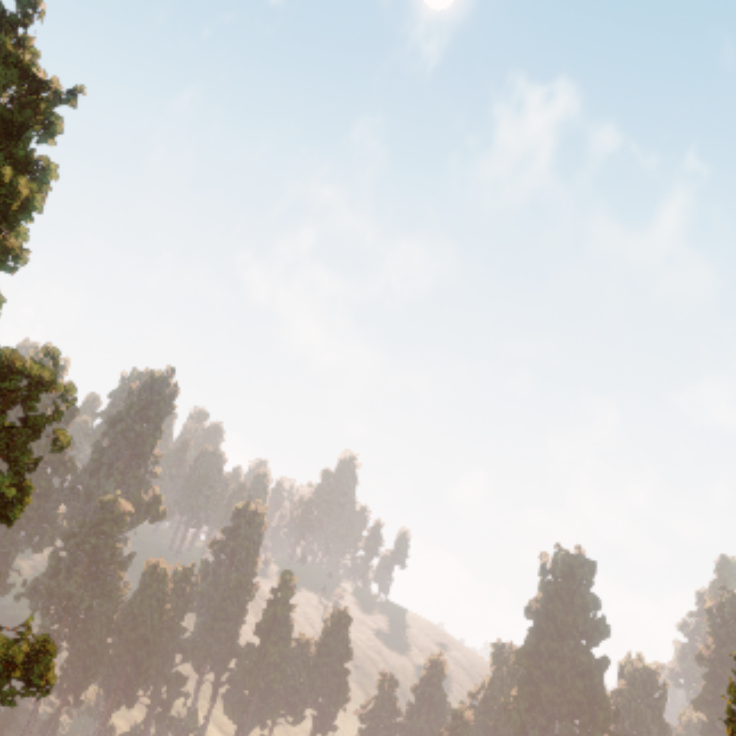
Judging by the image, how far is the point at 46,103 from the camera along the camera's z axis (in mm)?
32418

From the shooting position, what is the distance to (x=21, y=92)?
32068 millimetres

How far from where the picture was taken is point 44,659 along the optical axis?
29.7 meters

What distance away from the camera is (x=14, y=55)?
1172 inches

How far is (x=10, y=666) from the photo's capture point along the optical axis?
28.6 meters
